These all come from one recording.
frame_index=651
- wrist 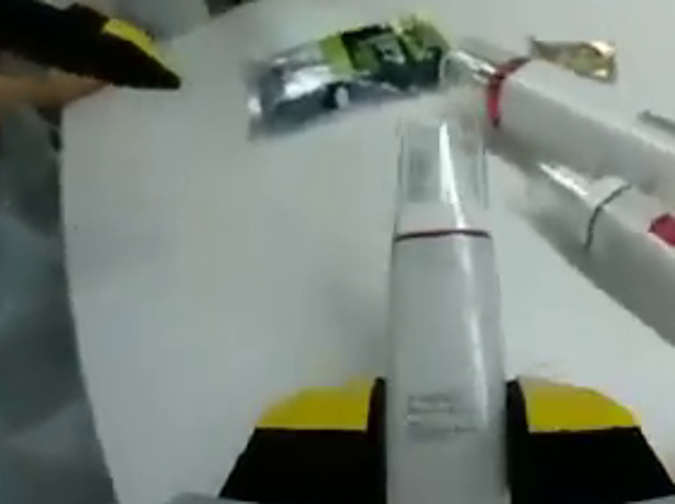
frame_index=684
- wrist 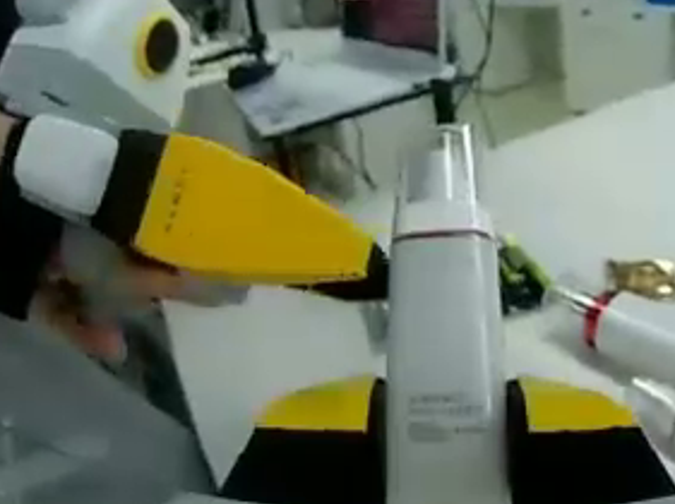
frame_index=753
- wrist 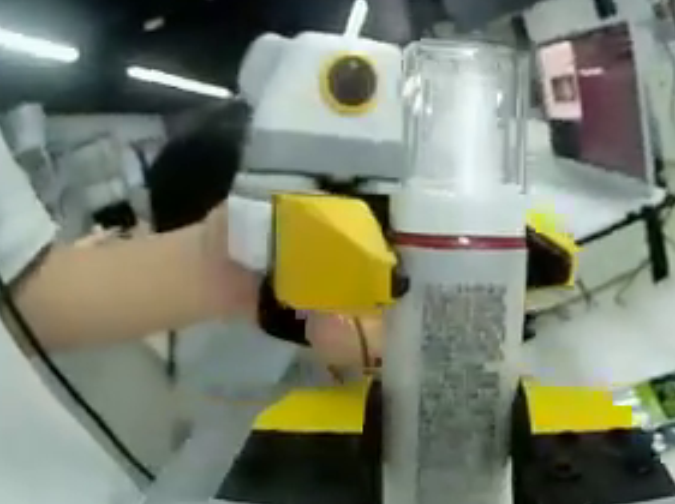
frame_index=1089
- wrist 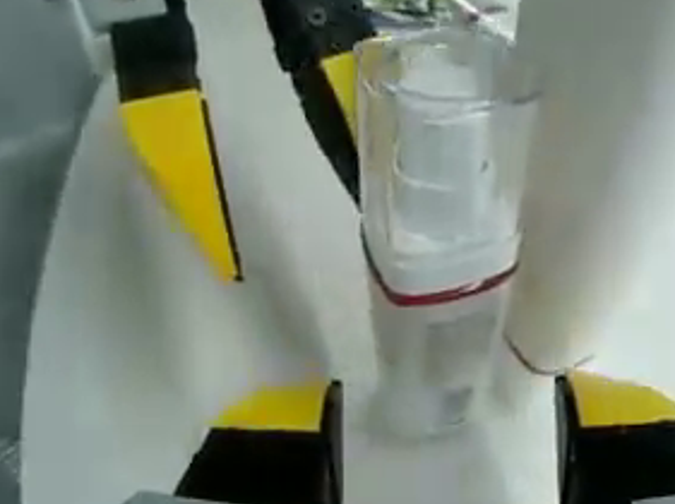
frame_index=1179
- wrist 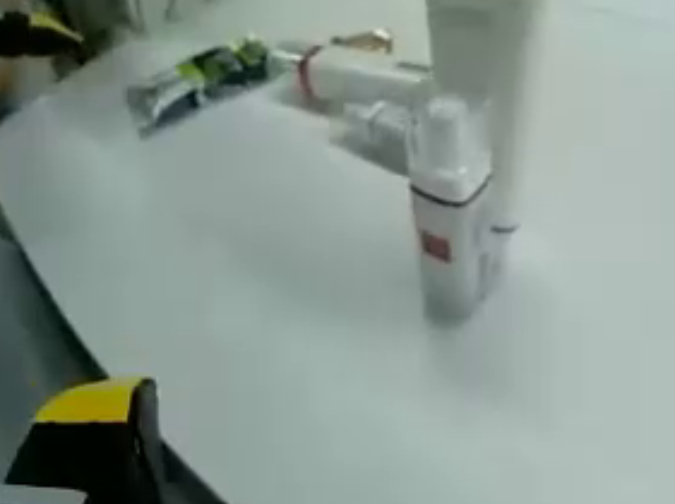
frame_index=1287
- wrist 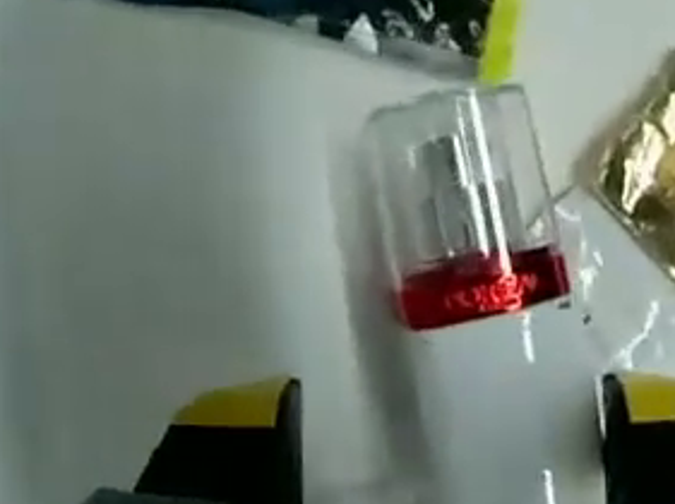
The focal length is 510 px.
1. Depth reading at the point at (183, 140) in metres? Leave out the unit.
0.143
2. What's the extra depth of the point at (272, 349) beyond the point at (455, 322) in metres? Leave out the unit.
0.038
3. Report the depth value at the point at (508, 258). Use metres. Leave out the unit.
0.104
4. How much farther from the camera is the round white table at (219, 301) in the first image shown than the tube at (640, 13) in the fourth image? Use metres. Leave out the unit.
0.189
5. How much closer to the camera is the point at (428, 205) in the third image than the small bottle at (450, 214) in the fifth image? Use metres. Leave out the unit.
0.102
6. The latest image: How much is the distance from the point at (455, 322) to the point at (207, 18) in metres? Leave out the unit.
0.115
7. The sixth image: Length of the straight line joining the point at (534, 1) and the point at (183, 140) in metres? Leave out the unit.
0.117
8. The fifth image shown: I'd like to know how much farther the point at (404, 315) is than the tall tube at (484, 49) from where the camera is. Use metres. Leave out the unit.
0.084
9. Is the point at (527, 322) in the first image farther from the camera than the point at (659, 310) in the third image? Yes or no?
No.
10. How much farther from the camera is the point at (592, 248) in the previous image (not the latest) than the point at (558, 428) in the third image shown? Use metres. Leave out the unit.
0.178
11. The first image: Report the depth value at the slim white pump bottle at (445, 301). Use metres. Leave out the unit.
0.120
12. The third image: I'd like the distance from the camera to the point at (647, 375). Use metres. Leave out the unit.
0.464
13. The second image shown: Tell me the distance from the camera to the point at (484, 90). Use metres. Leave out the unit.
3.512
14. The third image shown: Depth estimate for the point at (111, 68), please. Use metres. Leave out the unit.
4.922
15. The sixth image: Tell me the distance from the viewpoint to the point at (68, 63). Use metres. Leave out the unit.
0.146
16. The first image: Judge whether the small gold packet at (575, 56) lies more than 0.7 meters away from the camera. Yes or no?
No.
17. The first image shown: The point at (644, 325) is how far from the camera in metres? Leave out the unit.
0.179
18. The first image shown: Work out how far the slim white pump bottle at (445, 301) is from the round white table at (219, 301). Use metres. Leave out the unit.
0.154
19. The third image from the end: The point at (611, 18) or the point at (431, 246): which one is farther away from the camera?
point at (431, 246)
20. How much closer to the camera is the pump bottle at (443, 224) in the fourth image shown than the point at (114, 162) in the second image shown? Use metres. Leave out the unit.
0.045
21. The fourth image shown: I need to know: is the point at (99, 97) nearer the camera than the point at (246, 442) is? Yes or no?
No.
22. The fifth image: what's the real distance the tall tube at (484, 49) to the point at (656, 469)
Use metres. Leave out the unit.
0.196
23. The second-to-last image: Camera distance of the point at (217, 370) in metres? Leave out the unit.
0.263
